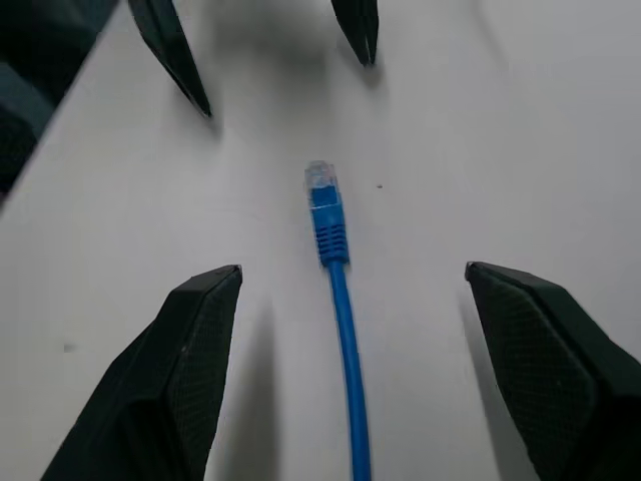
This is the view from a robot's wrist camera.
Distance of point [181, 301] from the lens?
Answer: 3.0 in.
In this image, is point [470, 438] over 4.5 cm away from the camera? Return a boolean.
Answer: true
